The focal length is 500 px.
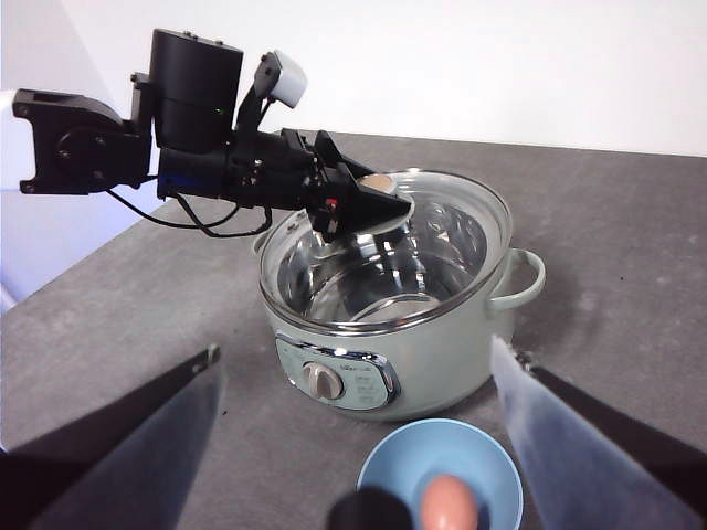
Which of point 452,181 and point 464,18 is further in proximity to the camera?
point 464,18

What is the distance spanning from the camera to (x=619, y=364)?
47.6cm

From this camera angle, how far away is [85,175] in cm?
33.5

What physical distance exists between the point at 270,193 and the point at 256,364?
25.5 centimetres

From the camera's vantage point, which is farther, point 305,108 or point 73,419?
point 305,108

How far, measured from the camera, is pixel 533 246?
63.5cm

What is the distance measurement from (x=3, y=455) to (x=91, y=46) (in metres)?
1.47

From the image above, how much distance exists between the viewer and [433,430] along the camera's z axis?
40.8 cm

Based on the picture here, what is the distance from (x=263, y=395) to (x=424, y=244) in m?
0.24

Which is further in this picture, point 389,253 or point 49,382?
point 49,382

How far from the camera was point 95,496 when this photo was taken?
0.08m

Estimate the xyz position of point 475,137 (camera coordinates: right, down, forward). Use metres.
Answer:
(0.201, -0.224, 0.887)

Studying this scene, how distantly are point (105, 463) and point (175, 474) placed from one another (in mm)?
27

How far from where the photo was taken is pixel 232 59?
13.33 inches

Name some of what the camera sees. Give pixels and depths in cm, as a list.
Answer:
- blue ribbed bowl [486, 465]: 39.5 cm
- steamer [442, 353]: 41.0 cm
- egg [447, 502]: 36.9 cm

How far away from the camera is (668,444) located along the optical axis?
8.5cm

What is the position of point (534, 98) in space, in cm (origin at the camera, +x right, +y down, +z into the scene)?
(27.1, -26.0, 78.9)

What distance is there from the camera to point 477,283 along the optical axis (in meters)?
0.40
